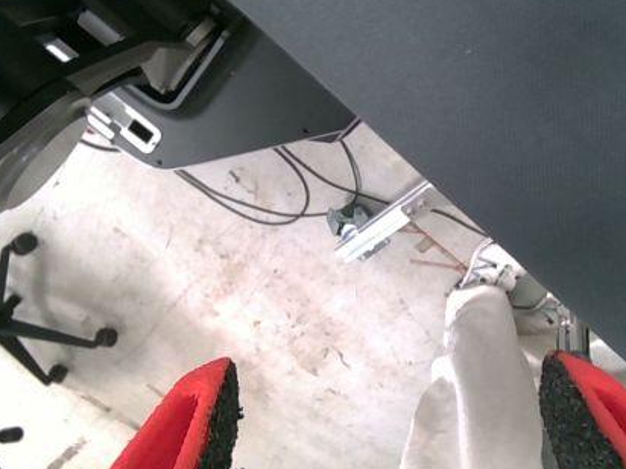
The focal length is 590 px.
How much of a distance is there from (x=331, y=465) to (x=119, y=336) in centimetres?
94.9

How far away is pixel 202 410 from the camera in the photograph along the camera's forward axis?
7.8 cm

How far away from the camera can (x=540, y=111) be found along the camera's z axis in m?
0.163

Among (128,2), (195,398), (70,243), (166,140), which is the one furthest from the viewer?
(70,243)

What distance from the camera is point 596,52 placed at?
0.149 metres

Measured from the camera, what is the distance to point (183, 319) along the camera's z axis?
6.410 feet

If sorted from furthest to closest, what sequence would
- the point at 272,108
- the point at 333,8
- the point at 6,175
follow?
the point at 272,108, the point at 6,175, the point at 333,8

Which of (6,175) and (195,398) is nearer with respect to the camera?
(195,398)

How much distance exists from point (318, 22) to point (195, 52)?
2.243ft

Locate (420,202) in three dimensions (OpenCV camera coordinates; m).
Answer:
(0.214, -0.064, 1.162)

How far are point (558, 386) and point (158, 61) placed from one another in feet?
2.424

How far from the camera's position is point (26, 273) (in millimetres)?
2076

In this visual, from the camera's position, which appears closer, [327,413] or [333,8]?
[333,8]

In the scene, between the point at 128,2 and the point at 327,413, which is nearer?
the point at 128,2

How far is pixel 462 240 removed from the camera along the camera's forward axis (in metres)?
1.411

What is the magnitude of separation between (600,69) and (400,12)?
0.182 ft

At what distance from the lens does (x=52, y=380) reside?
2463 mm

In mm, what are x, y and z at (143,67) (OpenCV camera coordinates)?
(-208, -206, 730)

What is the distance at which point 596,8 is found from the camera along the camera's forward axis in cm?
14.3

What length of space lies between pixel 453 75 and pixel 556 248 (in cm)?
6.8

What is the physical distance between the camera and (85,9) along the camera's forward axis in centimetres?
72.3

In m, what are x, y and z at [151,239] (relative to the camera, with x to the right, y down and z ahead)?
(-0.476, 0.013, 1.751)

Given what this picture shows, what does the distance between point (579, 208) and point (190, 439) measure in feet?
0.482
